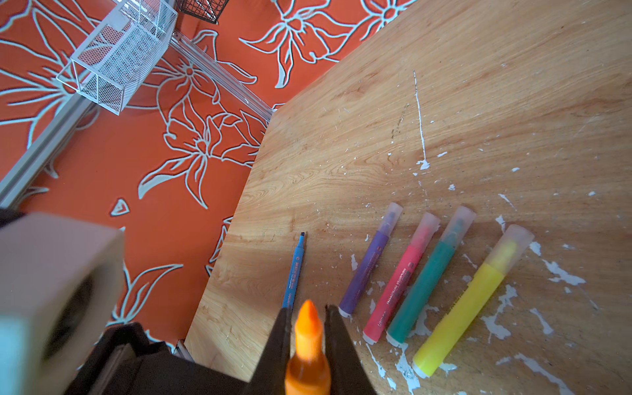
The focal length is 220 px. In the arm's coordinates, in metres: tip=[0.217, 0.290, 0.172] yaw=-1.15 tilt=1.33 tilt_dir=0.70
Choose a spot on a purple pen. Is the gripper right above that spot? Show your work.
Purple pen: at (380, 239)
Going straight down, the gripper lands at: (306, 317)
Error right in the picture ≈ -0.033 m (as if seen from straight overhead; perspective puts the point's pixel right of the landing spot)
Error up in the picture ≈ 0.105 m
Picture right, in the arm's axes = (cos(yaw), sin(yaw)) = (cos(-1.15), sin(-1.15)) = (0.408, -0.913)
Picture up, in the arm's axes = (-sin(yaw), cos(yaw)) = (0.913, 0.408)
Move = error right × picture right + error up × picture up = -0.033 × (0.408, -0.913) + 0.105 × (0.913, 0.408) = (0.082, 0.073) m
Target = tip + move = (0.217, 0.290) + (0.082, 0.073) = (0.299, 0.363) m
Length of the move = √(0.082² + 0.073²) = 0.110 m
Lined up (within 0.02 m)? 0.110 ≥ 0.02, so no
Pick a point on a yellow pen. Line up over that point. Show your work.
Yellow pen: at (516, 239)
Going straight down, the gripper lands at: (306, 317)
Error right in the picture ≈ 0.073 m
Error up in the picture ≈ 0.058 m
Picture right, in the arm's axes = (cos(yaw), sin(yaw)) = (cos(-1.15), sin(-1.15)) = (0.408, -0.913)
Picture up, in the arm's axes = (-sin(yaw), cos(yaw)) = (0.913, 0.408)
Move = error right × picture right + error up × picture up = 0.073 × (0.408, -0.913) + 0.058 × (0.913, 0.408) = (0.083, -0.043) m
Target = tip + move = (0.217, 0.290) + (0.083, -0.043) = (0.300, 0.247) m
Length of the move = √(0.083² + (-0.043)²) = 0.093 m
Lined up before the move (within 0.02 m)? 0.093 ≥ 0.02, so no
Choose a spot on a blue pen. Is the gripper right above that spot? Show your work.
Blue pen: at (293, 280)
Going straight down, the gripper lands at: (306, 317)
Error right in the picture ≈ -0.185 m
Error up in the picture ≈ 0.105 m
Picture right, in the arm's axes = (cos(yaw), sin(yaw)) = (cos(-1.15), sin(-1.15)) = (0.408, -0.913)
Picture up, in the arm's axes = (-sin(yaw), cos(yaw)) = (0.913, 0.408)
Move = error right × picture right + error up × picture up = -0.185 × (0.408, -0.913) + 0.105 × (0.913, 0.408) = (0.020, 0.212) m
Target = tip + move = (0.217, 0.290) + (0.020, 0.212) = (0.237, 0.502) m
Length of the move = √(0.020² + 0.212²) = 0.213 m
Lined up (within 0.02 m)? 0.213 ≥ 0.02, so no
